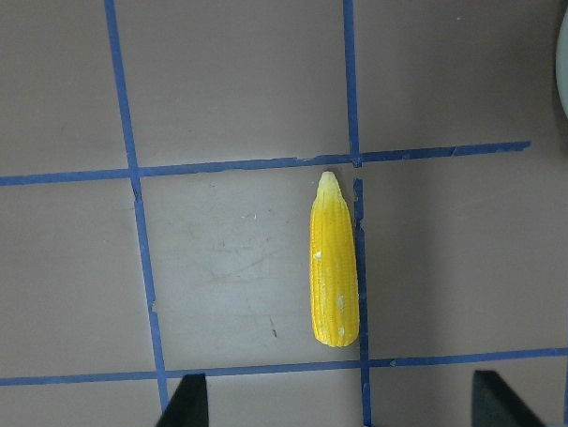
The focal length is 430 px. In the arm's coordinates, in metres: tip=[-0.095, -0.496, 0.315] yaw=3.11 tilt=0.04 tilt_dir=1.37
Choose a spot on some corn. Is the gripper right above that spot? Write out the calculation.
Corn: pixel (334, 273)
Spot straight below the gripper: (318, 243)
Offset right in the picture ≈ 0.015 m
Offset up in the picture ≈ -0.031 m
Picture right, in the arm's axes = (cos(yaw), sin(yaw)) = (cos(3.11), sin(3.11)) = (-1.000, 0.032)
Picture up, in the arm's axes = (-sin(yaw), cos(yaw)) = (-0.032, -1.000)
Move = offset right · picture right + offset up · picture up = 0.015 · (-1.000, 0.032) + (-0.031) · (-0.032, -1.000) = (-0.014, 0.031) m
Goal = tip + move = (-0.095, -0.496) + (-0.014, 0.031) = (-0.109, -0.465) m
Distance to move = √((-0.014)² + 0.031²) = 0.034 m
Lined up (within 0.02 m)? 0.034 ≥ 0.02, so no
